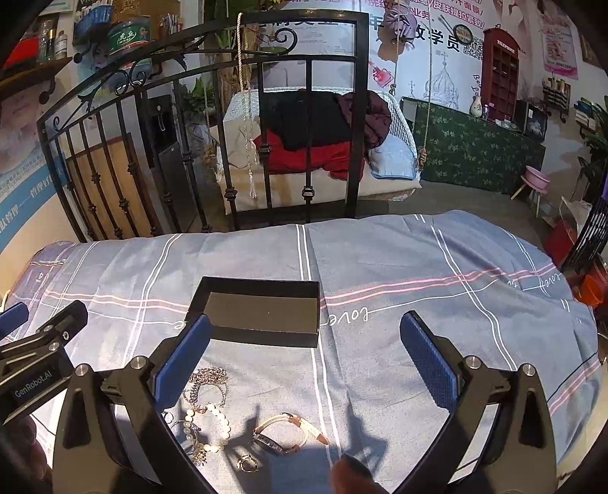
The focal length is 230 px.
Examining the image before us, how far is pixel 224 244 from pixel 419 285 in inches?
15.65

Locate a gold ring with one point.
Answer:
(247,464)

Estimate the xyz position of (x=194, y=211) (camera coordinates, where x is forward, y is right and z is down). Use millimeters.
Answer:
(1469, -746, -236)

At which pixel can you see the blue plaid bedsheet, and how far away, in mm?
(418, 266), 416 mm

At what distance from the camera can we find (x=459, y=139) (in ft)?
5.334

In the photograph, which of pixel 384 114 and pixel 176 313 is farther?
pixel 384 114

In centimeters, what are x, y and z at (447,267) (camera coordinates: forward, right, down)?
(41.2, 29.4, 4.4)

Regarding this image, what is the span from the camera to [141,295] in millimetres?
367

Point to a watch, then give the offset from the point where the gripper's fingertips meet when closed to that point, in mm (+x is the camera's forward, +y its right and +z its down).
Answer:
[289, 433], offset (82, -18, 187)

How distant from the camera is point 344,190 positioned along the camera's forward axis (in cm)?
112.9

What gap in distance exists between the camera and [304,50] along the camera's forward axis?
159.1cm

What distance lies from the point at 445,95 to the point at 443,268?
7.888ft

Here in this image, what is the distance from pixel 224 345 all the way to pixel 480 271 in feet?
1.653

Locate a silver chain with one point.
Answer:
[207, 380]

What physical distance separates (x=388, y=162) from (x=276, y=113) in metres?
0.649

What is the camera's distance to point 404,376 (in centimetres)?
25.8

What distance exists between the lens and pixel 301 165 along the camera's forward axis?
1.108m

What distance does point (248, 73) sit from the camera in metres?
1.408

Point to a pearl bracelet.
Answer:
(213, 426)

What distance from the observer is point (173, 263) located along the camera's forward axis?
0.434m

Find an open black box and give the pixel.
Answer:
(262,310)

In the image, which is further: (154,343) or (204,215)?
(204,215)

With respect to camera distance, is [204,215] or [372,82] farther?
[372,82]
